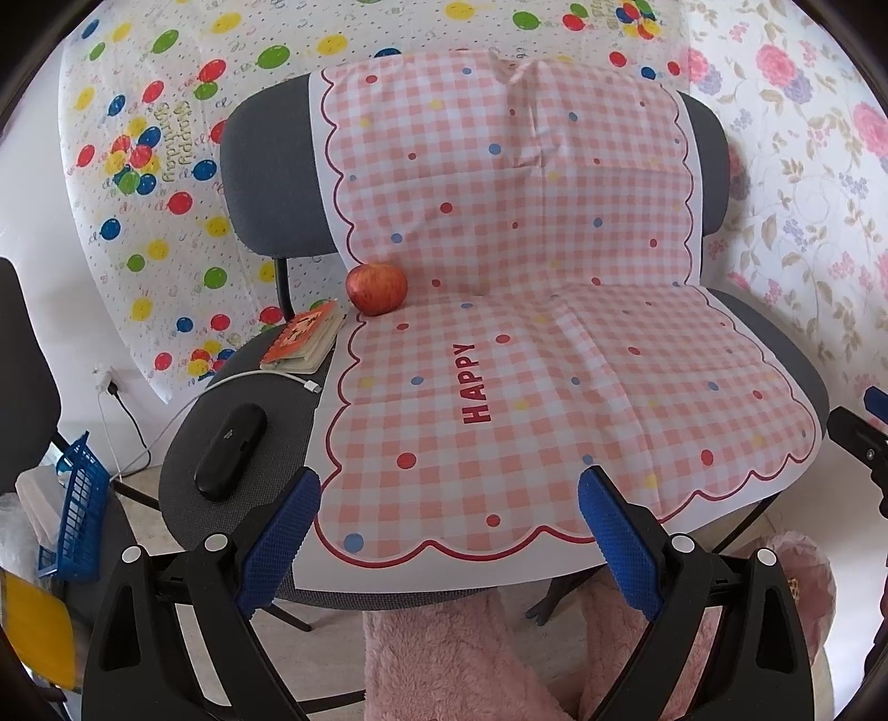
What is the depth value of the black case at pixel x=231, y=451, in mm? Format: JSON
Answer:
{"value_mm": 246}
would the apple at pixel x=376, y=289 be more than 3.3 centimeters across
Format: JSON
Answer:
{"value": true}
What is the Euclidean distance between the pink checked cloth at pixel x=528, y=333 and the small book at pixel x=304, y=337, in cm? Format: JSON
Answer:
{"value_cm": 24.9}
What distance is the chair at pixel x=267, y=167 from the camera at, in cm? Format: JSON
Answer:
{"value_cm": 34.4}
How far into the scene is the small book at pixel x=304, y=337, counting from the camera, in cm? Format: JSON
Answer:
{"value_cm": 36.3}
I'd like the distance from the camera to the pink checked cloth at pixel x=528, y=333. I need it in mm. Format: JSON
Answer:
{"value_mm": 362}
